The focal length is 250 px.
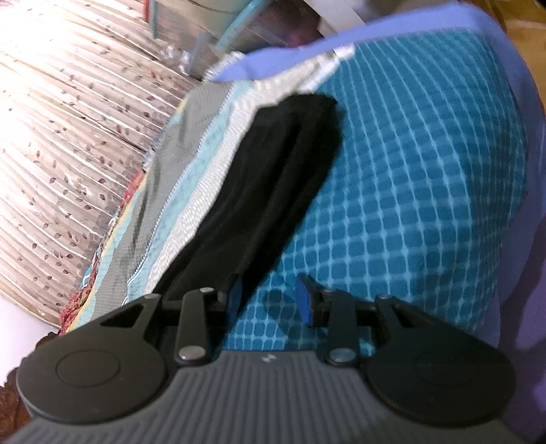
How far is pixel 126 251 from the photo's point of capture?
0.711 metres

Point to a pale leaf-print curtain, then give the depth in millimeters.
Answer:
(68, 137), 1048 millimeters

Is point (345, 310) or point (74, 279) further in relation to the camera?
point (74, 279)

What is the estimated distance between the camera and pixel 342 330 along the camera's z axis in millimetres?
68

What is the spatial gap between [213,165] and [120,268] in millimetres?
498

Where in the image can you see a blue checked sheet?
(410, 205)

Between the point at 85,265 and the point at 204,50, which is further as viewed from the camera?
the point at 85,265

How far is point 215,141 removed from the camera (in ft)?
1.960

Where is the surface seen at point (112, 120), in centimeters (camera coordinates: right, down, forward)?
(-91.0, -58.4, 116.0)

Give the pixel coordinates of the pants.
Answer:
(266, 191)

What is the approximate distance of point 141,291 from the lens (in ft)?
1.928

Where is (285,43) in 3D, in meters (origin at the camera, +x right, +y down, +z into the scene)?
(0.035, -0.479, 0.562)

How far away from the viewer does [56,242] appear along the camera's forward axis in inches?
44.73

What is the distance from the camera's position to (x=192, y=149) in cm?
65.5

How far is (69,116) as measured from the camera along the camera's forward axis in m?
1.014

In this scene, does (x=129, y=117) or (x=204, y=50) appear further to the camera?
(x=129, y=117)

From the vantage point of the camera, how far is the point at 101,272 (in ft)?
2.653

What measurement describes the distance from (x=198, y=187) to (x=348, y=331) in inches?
20.07

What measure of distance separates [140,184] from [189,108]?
327 millimetres

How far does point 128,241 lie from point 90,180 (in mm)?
819
